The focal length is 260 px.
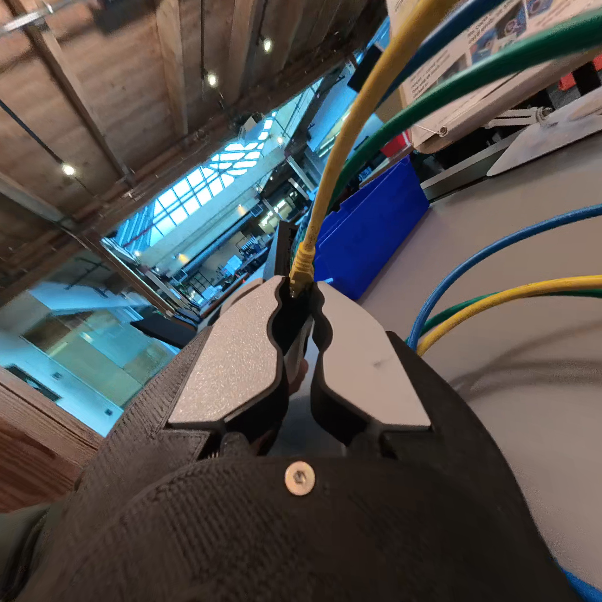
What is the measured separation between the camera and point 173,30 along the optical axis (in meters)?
2.821

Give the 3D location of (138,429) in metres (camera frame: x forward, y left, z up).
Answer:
(0.062, 0.040, -0.031)

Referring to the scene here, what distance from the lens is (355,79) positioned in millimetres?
1659

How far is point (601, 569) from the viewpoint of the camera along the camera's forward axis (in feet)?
0.285

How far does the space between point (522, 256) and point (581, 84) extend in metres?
2.002

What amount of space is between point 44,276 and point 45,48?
339.2cm

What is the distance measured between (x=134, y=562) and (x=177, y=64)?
4.623 meters

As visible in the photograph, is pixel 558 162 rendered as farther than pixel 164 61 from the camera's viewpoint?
No

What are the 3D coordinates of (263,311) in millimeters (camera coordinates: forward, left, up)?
(103, 15, -5)

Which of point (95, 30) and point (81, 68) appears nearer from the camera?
point (95, 30)

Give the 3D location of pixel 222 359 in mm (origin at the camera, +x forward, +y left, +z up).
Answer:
(81, 25, -19)

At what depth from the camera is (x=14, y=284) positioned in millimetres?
4067

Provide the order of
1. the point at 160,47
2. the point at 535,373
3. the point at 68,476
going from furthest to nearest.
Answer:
the point at 160,47
the point at 68,476
the point at 535,373

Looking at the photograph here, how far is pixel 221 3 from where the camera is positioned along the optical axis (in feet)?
10.857

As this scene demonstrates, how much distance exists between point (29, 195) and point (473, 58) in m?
4.699

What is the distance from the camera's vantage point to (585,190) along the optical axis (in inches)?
9.19

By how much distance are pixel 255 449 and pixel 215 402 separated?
0.204m

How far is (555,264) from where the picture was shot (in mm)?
194

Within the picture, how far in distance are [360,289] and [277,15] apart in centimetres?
605.6

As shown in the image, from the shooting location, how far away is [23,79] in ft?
7.941

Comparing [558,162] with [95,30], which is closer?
[558,162]

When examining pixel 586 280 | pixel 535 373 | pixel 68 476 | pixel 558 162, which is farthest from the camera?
pixel 68 476

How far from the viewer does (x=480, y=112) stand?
0.310m
